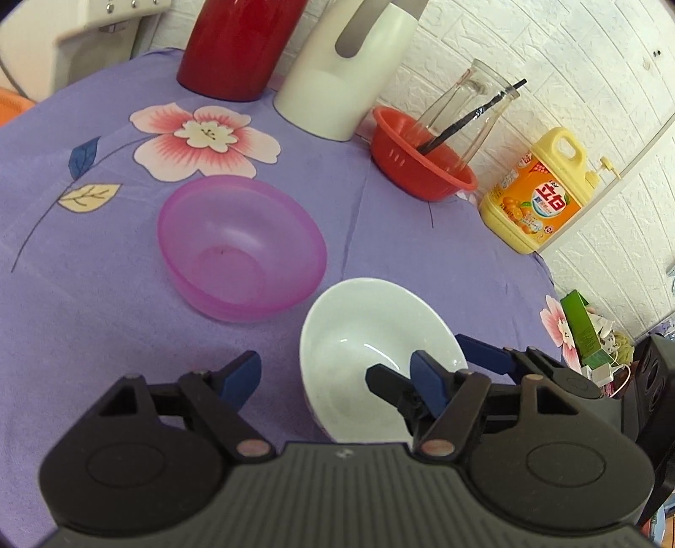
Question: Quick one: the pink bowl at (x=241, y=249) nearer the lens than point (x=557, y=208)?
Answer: Yes

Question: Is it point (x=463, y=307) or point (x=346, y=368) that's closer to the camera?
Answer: Point (x=346, y=368)

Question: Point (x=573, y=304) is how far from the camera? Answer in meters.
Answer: About 0.738 m

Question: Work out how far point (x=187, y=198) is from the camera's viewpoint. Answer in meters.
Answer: About 0.169 m

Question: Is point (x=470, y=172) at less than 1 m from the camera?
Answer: Yes

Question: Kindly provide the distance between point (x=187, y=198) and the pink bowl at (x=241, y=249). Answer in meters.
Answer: About 0.060 m

